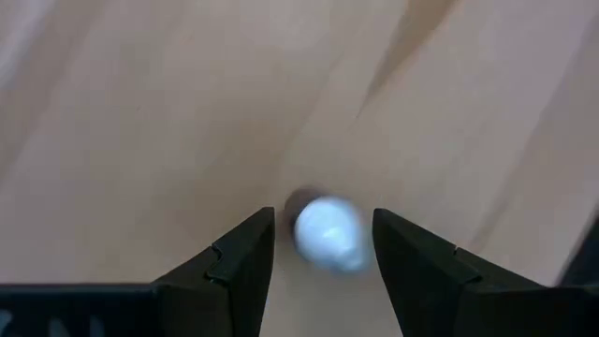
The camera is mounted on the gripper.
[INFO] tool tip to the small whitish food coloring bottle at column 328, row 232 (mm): 6
